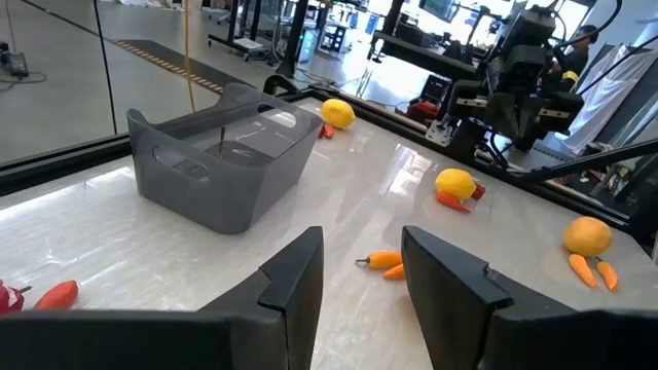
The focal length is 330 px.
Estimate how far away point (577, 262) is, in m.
0.458
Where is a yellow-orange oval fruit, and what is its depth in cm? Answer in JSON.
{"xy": [588, 232], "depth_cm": 47.8}
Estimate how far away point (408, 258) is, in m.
0.101
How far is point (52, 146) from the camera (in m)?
1.775
